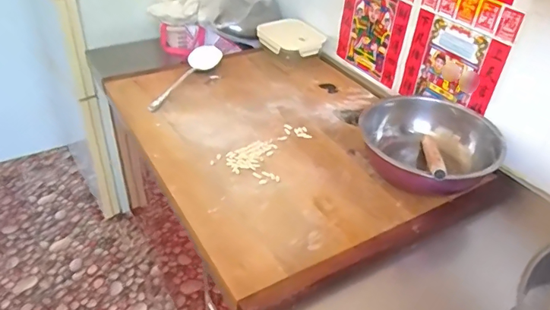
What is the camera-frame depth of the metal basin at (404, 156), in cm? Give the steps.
Edge pixels: (364, 143), (505, 143)
Actual size parallel to the image plane ≈ 27.8 cm
Size in the image = 505 - 364 = 141 px
Focal length ≈ 440 px
Distance = focal length * actual size / size in the image = 440 * 27.8 / 141 = 86.8 cm
